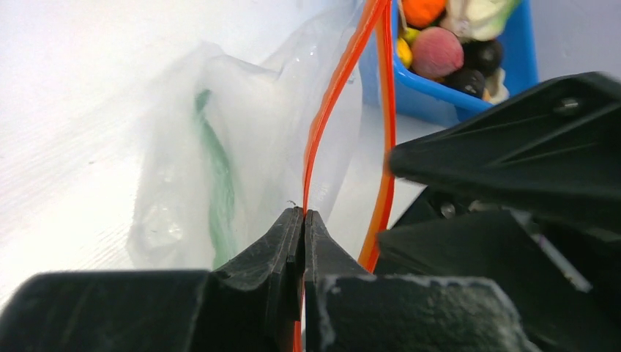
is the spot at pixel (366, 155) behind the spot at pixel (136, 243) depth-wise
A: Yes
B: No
A
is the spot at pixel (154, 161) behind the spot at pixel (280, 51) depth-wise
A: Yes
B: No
B
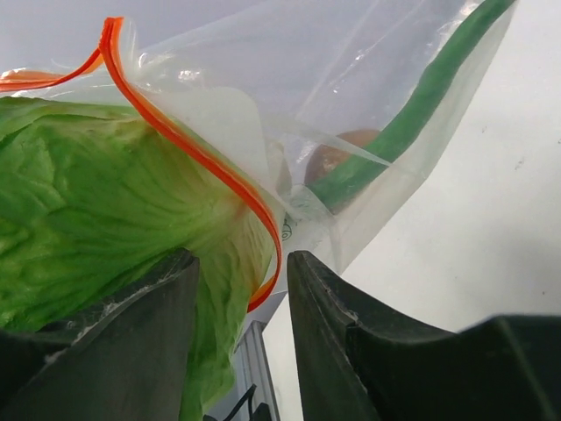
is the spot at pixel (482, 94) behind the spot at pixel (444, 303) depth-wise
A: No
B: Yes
B
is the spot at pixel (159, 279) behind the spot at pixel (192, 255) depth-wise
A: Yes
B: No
B
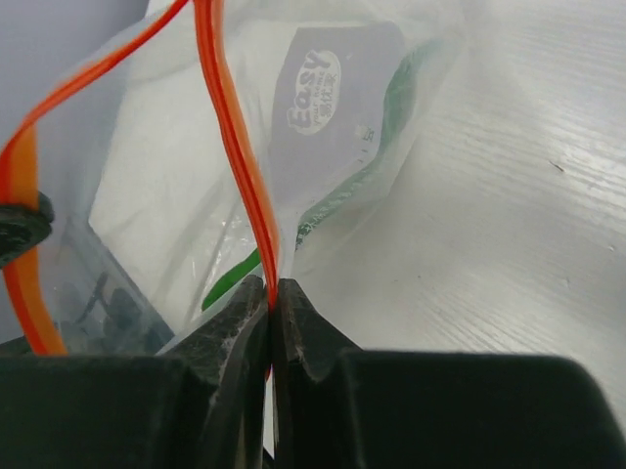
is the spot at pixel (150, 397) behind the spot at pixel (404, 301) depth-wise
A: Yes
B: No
B
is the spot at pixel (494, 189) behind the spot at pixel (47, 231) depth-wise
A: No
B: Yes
B
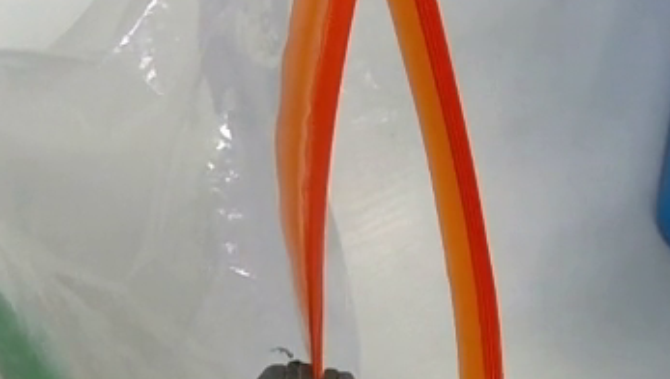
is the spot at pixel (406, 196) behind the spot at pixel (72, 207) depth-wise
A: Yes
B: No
A
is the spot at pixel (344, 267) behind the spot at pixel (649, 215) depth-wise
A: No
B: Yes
A
